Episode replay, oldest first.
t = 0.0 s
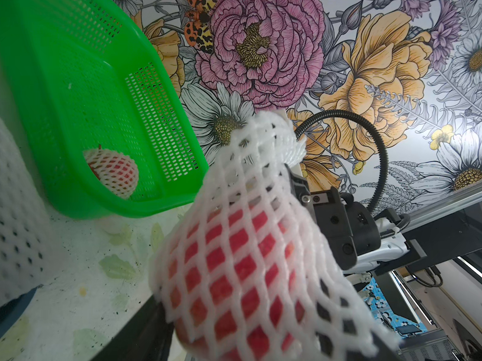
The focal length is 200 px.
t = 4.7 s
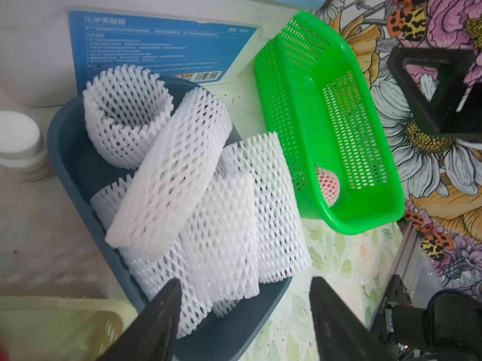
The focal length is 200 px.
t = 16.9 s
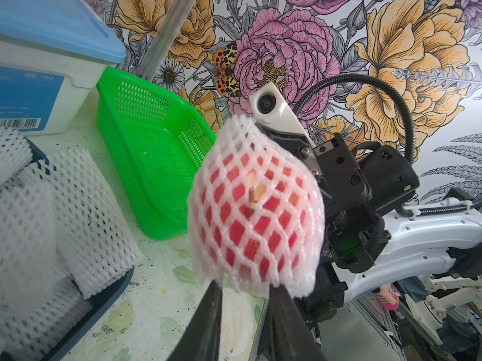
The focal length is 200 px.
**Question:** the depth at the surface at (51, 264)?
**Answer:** 173mm

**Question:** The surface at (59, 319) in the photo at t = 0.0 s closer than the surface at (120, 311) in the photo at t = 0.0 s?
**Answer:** yes

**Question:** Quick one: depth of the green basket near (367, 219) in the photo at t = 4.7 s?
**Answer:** 303mm

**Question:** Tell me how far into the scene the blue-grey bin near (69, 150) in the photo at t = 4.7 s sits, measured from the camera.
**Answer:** 177mm

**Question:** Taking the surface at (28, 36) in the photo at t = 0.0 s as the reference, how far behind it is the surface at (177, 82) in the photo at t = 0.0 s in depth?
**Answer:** 407mm

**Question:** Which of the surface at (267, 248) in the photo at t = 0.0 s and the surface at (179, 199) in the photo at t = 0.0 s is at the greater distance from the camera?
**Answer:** the surface at (179, 199) in the photo at t = 0.0 s

